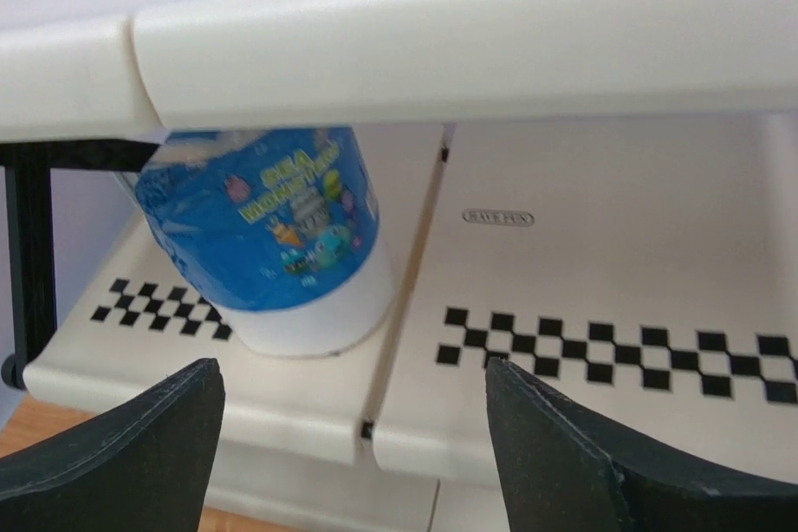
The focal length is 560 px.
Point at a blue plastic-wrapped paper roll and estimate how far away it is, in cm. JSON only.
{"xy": [255, 196], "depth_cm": 22.2}
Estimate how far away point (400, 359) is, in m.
0.29
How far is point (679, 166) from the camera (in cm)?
32.9
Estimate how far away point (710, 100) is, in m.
0.09
